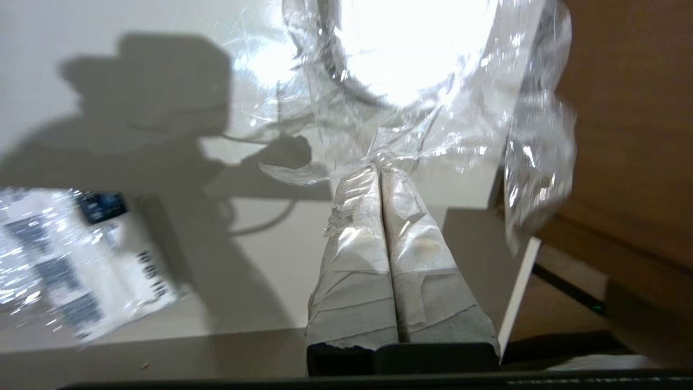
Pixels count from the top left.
Please estimate how far the spot at (282, 250) lies from the spot at (168, 241). In m, please. Format: JSON -> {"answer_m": 0.132}
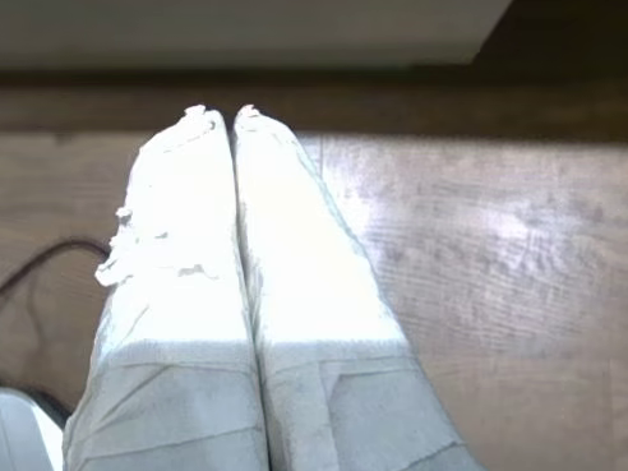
Please estimate how far the spot at (318, 70) lies from the spot at (61, 273). In m, please. Format: JSON -> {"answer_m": 0.374}
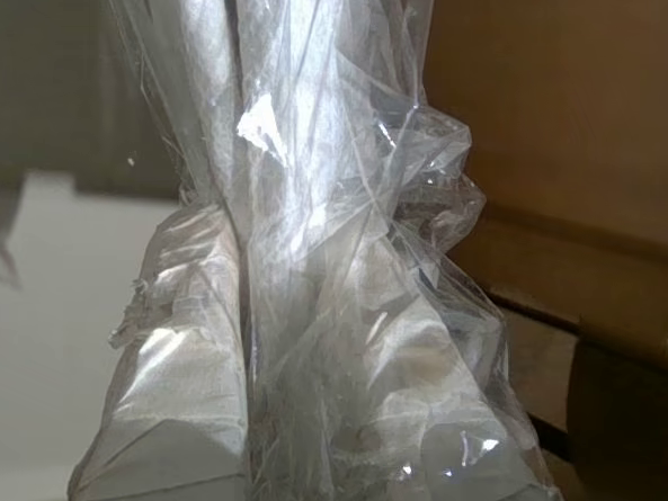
Please estimate how far the spot at (65, 236) lies from the spot at (51, 255). In m, please. Format: JSON -> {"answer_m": 0.014}
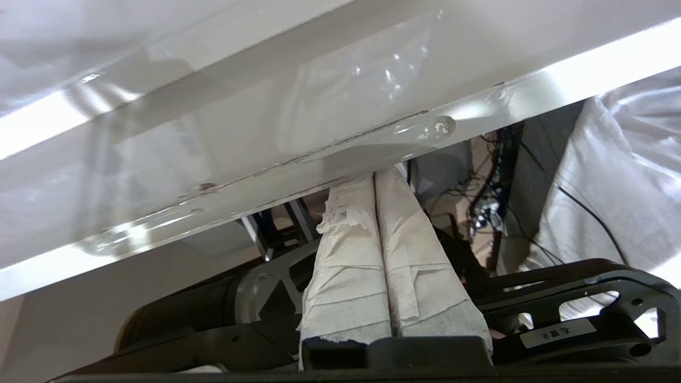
Please estimate how far the spot at (622, 244) lies from the spot at (609, 150). In m, please. Format: JSON -> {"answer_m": 0.206}
